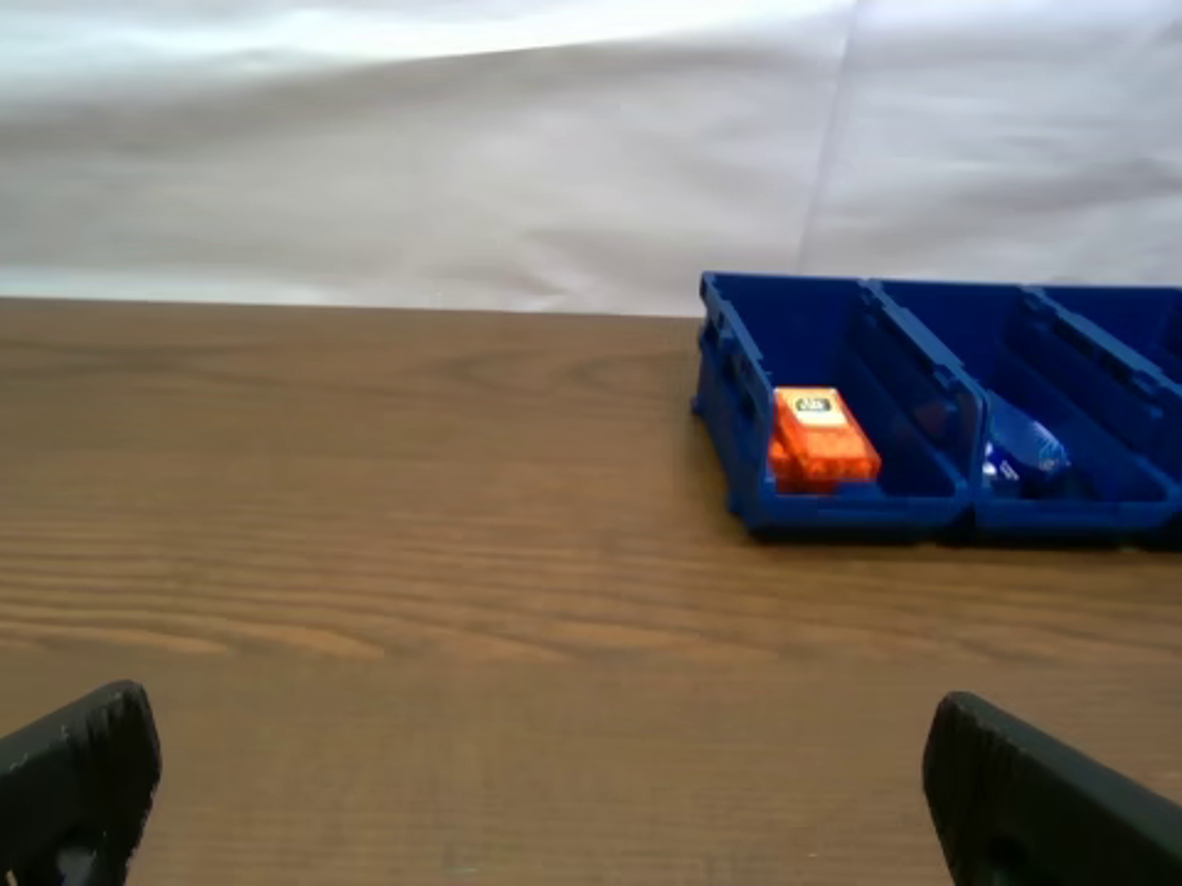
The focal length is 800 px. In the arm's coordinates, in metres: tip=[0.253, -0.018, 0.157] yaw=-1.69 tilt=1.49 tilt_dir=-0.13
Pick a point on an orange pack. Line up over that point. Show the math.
Orange pack: at (823, 456)
Spot straight below the gripper: below the picture
Gap right in the picture ≈ 0.131 m
Gap up in the picture ≈ 0.263 m
Picture right, in the arm's axes = (cos(yaw), sin(yaw)) = (cos(-1.69), sin(-1.69)) = (-0.119, -0.993)
Picture up, in the arm's axes = (-sin(yaw), cos(yaw)) = (0.993, -0.119)
Move = gap right × picture right + gap up × picture up = 0.131 × (-0.119, -0.993) + 0.263 × (0.993, -0.119) = (0.246, -0.161) m
Target = tip + move = (0.253, -0.018) + (0.246, -0.161) = (0.499, -0.179) m
Length of the move = √(0.246² + (-0.161)²) = 0.294 m
Lined up already (within 0.02 m)? 0.294 ≥ 0.02, so no
